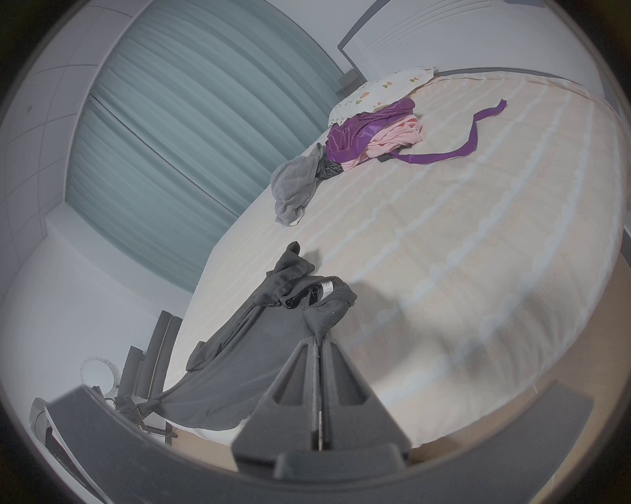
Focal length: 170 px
lens-to-point x=455, y=157 distance:
22 cm
point x=408, y=359 depth from viewpoint:
14 cm
camera-to-point x=269, y=352 distance:
25 cm
nearer of point x=293, y=127 and point x=443, y=143:
point x=443, y=143
point x=423, y=379 observed depth:
12 cm
point x=214, y=181 depth value:
144 cm
